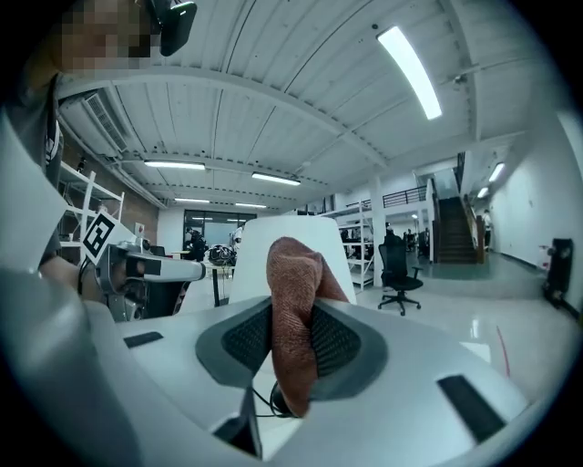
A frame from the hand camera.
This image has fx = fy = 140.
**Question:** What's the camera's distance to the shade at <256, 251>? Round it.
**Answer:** The depth of the shade at <256, 251> is 6in.

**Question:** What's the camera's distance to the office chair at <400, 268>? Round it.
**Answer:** The depth of the office chair at <400, 268> is 72in.

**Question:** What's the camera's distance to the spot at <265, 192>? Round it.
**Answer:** The depth of the spot at <265, 192> is 187in.

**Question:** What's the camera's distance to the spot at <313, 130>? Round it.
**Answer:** The depth of the spot at <313, 130> is 77in.

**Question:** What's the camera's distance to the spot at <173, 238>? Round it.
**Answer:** The depth of the spot at <173, 238> is 163in.

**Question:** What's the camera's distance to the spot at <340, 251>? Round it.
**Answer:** The depth of the spot at <340, 251> is 7in.

